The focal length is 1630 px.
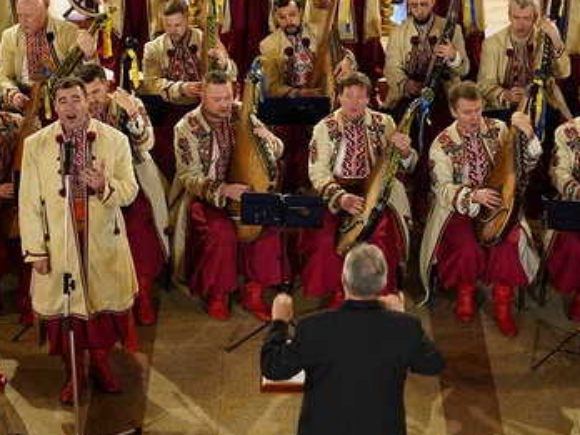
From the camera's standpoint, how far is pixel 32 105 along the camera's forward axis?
27.7ft

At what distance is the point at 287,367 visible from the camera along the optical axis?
555cm

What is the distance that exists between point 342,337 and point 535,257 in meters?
3.15

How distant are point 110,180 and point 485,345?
2.14m

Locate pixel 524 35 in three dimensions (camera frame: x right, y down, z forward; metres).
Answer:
(1.33, -1.03, 9.23)

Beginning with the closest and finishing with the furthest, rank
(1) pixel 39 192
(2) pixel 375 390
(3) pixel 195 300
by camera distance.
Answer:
(2) pixel 375 390 → (1) pixel 39 192 → (3) pixel 195 300

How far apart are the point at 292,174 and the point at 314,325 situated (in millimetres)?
3916

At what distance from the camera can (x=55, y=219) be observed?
744 cm

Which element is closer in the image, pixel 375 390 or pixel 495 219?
pixel 375 390

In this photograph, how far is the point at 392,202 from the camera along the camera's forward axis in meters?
8.51

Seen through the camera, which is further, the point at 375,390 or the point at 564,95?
the point at 564,95

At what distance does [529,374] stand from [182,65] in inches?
107

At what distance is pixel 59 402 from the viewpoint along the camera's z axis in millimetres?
7717

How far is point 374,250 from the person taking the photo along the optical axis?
5507 mm

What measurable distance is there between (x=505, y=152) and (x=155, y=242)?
1842 millimetres

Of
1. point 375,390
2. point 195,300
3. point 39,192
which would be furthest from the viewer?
point 195,300

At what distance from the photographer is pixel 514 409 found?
7707 millimetres

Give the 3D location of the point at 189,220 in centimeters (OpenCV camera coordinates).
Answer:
(-53, 2, 858)

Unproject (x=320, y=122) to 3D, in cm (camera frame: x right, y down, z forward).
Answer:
(16, -50, 852)

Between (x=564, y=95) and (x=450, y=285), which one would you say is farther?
(x=564, y=95)

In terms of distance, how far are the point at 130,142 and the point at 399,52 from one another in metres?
1.94

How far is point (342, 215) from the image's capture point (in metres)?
8.40

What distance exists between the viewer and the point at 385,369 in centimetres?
559
